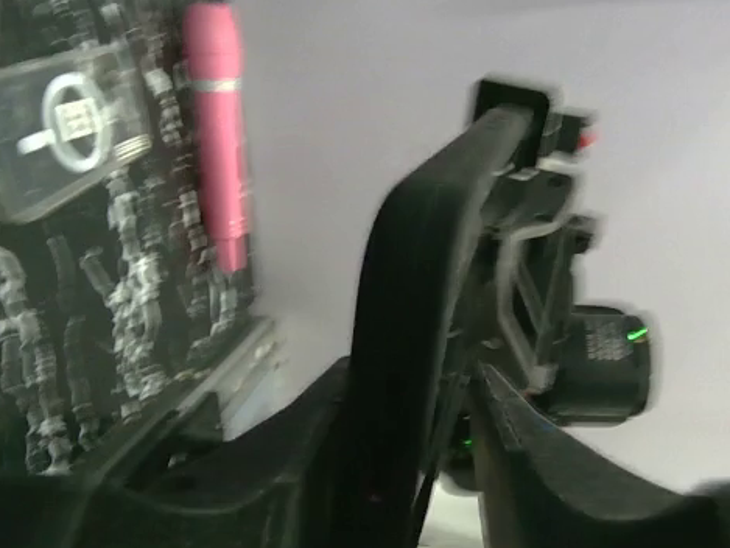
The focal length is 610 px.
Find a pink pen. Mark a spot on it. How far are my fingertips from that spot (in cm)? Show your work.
Where the fingertips would meet: pixel (415, 375), depth ≈ 14.9 cm
Pink pen: pixel (210, 30), depth ≈ 50.8 cm
Ahead = object depth - fingertip depth = 50.8 - 14.9 = 35.9 cm
Right of the fingertips ≈ -17.6 cm
Down from the fingertips ≈ -24.5 cm
Distance = sqrt(ahead^2 + right^2 + down^2) = sqrt(35.9^2 + (-17.6)^2 + (-24.5)^2) = 46.9 cm
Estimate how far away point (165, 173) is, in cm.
49.6
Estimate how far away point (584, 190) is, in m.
0.665
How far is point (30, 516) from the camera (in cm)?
3.3
